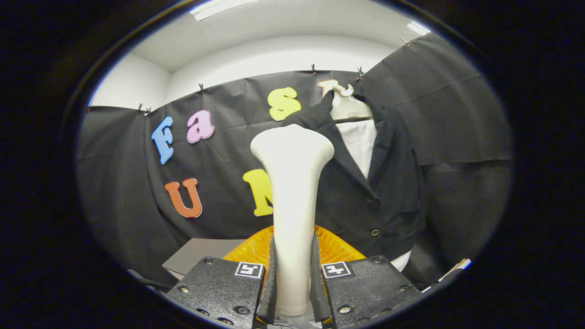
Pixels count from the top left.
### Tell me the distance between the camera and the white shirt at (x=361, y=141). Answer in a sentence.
Relative to the camera, the white shirt at (x=361, y=141) sits at a depth of 36.2 cm.

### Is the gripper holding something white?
Yes, it's holding a smooth white object.

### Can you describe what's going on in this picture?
A gripper is holding a smooth white object with a flared top in front of a black cloth backdrop. Colorful letters are attached to the backdrop, and a dark jacket with something white inside it hangs to the right. The view is round, with dark edges, and a pale wall and ceiling show above the cloth.

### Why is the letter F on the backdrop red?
It's actually blue.

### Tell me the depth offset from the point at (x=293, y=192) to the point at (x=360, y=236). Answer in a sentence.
The point at (x=360, y=236) is farther from the camera than the point at (x=293, y=192) by 21.1 cm.

